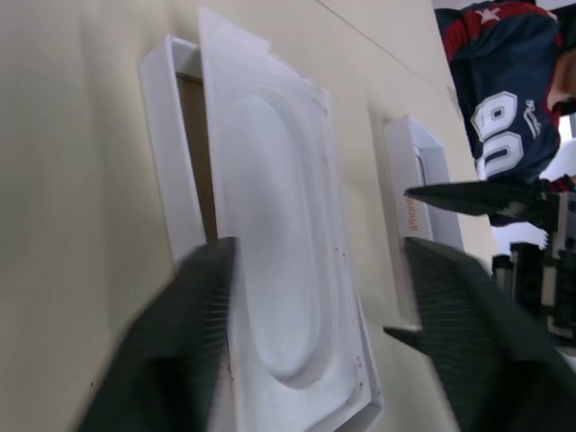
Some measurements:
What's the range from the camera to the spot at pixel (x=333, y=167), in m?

Around 0.199m.

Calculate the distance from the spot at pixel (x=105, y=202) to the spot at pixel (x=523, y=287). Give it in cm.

My estimate is 21.1cm.

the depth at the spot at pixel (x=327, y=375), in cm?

15.4cm, roughly.

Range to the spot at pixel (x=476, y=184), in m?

The depth is 0.192m.

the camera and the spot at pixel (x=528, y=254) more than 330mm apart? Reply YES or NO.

NO

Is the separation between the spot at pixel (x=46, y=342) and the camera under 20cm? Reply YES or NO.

YES

